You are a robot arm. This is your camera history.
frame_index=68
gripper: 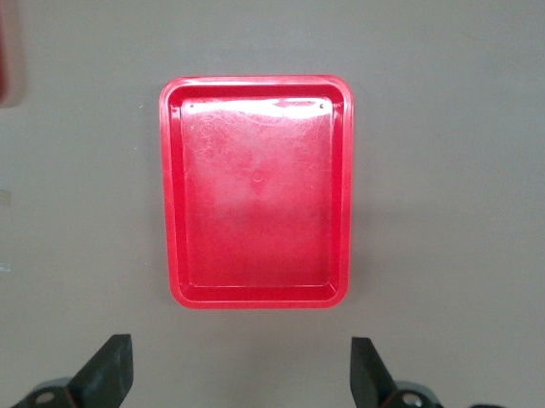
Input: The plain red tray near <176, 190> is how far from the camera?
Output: Maybe 530mm.
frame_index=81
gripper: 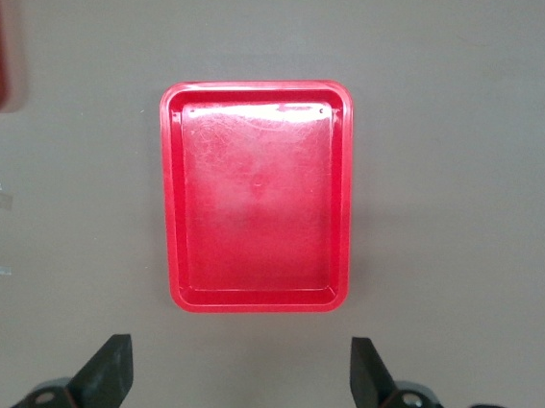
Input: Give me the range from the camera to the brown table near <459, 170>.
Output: It's about 548mm away.
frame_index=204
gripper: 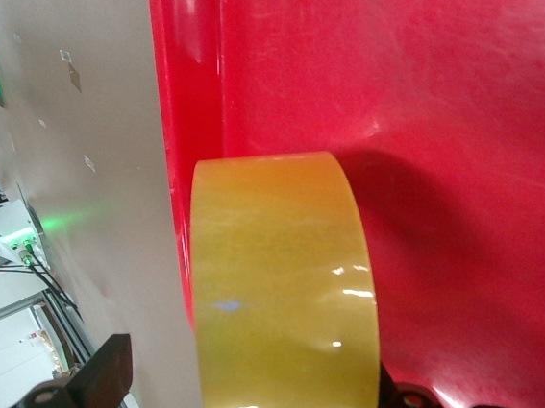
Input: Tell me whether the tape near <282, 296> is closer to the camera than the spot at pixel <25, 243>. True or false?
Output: True.
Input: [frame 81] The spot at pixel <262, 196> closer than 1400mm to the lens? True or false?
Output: True.
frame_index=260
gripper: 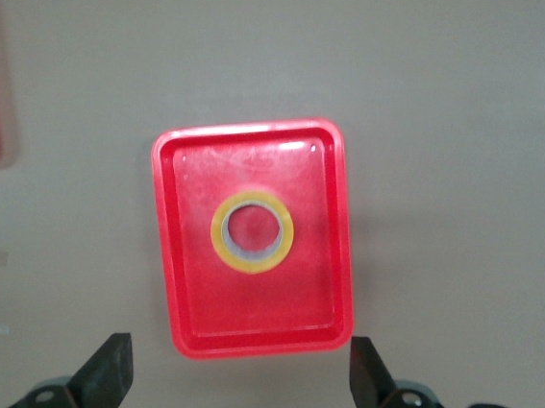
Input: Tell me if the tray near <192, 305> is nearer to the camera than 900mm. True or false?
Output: True.
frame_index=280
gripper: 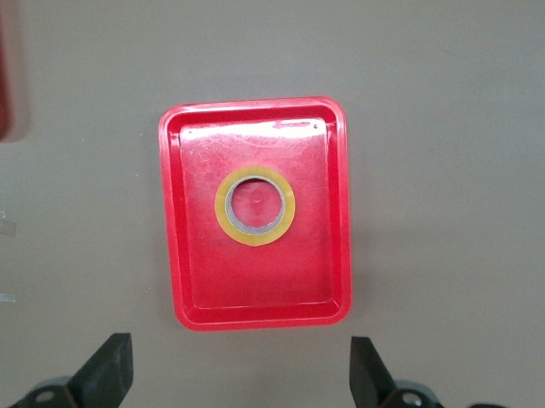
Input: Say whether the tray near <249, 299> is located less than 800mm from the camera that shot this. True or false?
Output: True.
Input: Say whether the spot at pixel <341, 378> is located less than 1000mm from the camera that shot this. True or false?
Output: True.
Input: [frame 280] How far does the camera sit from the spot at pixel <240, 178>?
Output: Maybe 510mm.
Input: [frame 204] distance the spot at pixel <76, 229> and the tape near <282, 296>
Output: About 681mm, straight-line.
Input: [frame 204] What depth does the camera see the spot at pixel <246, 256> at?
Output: 108mm or so.
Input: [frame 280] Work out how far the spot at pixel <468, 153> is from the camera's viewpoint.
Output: I'd say 554mm.
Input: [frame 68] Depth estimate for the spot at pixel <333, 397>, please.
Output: 605mm, roughly.
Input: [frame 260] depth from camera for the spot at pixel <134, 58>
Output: I'd say 522mm.
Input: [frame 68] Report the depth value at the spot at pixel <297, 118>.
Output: Estimated at 533mm.
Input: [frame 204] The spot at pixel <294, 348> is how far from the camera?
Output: 103mm.
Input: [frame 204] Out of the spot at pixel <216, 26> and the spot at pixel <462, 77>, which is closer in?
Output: The spot at pixel <462, 77> is closer.
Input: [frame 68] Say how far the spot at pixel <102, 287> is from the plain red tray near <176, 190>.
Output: I get 205mm.
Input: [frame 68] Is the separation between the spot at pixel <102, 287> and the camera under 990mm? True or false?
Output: True.
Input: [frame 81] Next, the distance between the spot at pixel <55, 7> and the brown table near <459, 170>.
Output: Best guess: 623mm.
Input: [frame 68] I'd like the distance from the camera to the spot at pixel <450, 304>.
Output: Somewhere near 578mm.
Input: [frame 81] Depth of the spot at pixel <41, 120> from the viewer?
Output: Roughly 540mm from the viewpoint.
